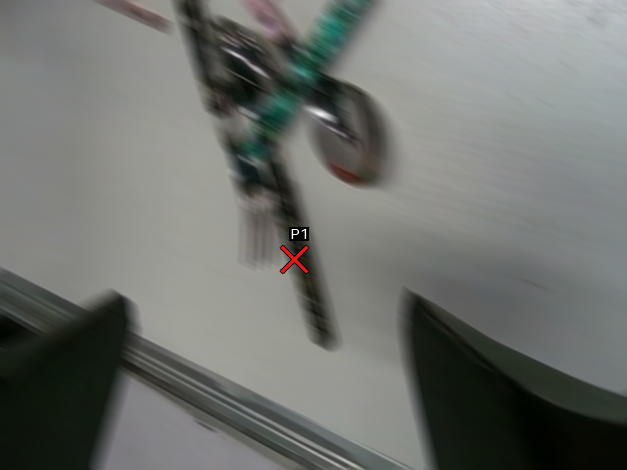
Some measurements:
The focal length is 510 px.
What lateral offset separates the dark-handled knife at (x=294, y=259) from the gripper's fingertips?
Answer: right 0.9 cm
